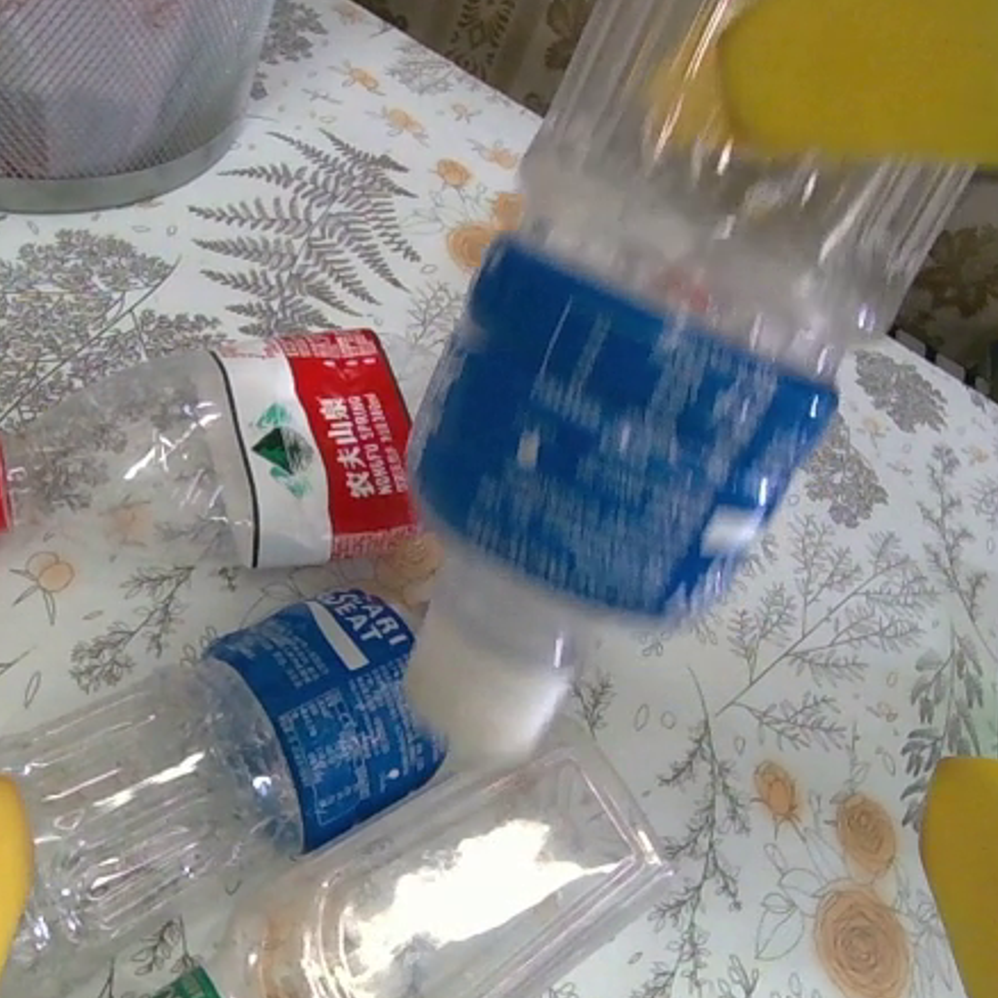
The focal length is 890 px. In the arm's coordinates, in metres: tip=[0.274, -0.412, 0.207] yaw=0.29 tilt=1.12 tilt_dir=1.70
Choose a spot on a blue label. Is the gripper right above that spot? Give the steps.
Blue label: pixel (604, 445)
Going straight down, the gripper lands at: (274, 985)
Offset right in the picture ~ 0.021 m
Offset up in the picture ~ 0.053 m
Picture right, in the arm's axes = (cos(yaw), sin(yaw)) = (cos(0.29), sin(0.29)) = (0.958, 0.286)
Picture up, in the arm's axes = (-sin(yaw), cos(yaw)) = (-0.286, 0.958)
Move = offset right * picture right + offset up * picture up = 0.021 * (0.958, 0.286) + 0.053 * (-0.286, 0.958) = (0.005, 0.057) m
Goal = tip + move = (0.274, -0.412) + (0.005, 0.057) = (0.279, -0.355) m
Distance to move = sqrt(0.005**2 + 0.057**2) = 0.057 m
Lined up (within 0.02 m)? 0.057 >= 0.02, so no
